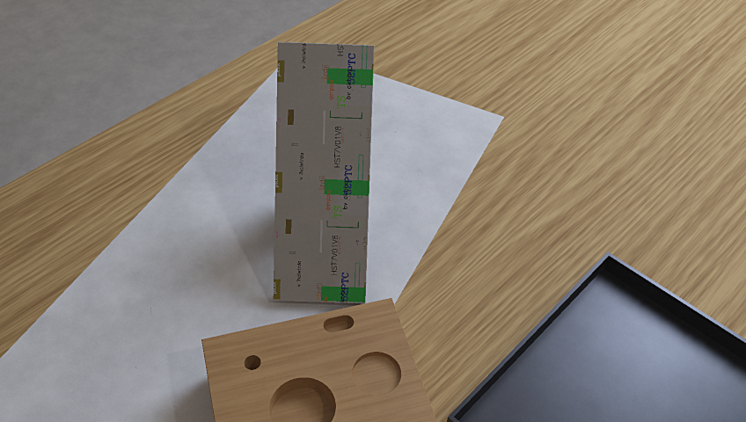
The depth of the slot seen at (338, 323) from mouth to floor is 0.9 cm.
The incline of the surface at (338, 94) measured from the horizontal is 50 deg.
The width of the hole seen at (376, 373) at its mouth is 4.0 cm.
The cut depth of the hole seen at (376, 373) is 0.6 cm.
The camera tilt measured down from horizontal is 48 deg.
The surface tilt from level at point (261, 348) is 0 deg.
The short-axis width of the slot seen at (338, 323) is 1.4 cm.
